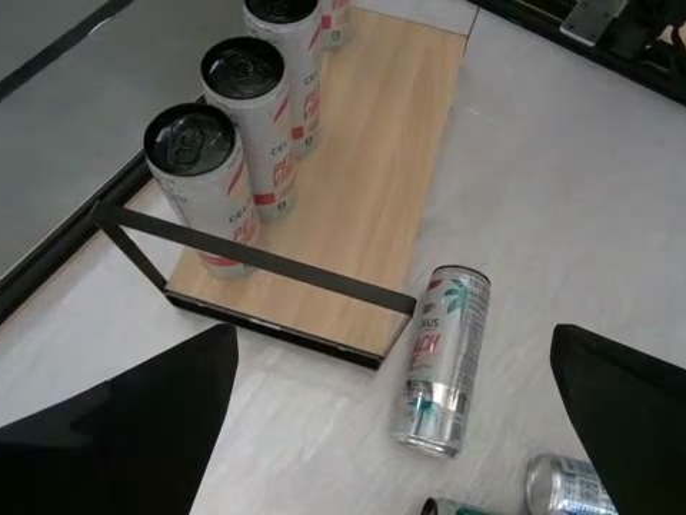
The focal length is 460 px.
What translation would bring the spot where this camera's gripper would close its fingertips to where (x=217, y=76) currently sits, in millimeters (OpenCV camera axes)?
(-93, -137, 191)

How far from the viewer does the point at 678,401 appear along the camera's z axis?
0.068m

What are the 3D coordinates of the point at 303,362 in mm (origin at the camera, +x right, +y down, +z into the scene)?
(-36, 97, 426)

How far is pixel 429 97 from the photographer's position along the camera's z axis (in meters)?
0.508

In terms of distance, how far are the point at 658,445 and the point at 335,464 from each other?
35.3cm

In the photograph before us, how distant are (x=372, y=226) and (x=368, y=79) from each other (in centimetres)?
18.6

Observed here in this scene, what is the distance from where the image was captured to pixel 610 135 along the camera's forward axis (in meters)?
0.561

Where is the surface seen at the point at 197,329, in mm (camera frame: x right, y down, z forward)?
(-136, 68, 434)

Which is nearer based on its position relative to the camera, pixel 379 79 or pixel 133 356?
pixel 133 356

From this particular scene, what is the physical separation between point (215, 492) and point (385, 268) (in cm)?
23.7

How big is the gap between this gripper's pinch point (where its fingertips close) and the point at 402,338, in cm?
33.9

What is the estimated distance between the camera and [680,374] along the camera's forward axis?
77 mm

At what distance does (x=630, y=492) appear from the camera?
7.9 centimetres

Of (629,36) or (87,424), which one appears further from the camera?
(629,36)

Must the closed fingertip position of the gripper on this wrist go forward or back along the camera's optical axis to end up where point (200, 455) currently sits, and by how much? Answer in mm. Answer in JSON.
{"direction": "back", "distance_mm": 22}

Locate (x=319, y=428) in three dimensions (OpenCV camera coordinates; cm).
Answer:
(-2.1, 14.9, 40.2)

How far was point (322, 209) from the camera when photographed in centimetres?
44.2

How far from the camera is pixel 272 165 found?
35.8 centimetres

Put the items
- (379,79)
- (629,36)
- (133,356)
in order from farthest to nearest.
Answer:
1. (629,36)
2. (379,79)
3. (133,356)

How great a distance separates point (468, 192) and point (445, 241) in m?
0.069

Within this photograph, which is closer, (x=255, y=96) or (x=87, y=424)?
(x=87, y=424)

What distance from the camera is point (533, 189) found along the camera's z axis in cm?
52.1

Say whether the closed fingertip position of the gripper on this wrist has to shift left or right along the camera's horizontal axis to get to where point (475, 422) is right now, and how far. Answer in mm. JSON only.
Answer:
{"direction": "right", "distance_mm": 107}

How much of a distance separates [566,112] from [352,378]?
42.6 centimetres

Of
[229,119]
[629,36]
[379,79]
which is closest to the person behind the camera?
[229,119]

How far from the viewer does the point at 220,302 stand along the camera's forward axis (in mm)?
397

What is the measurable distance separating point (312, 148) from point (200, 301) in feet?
0.609
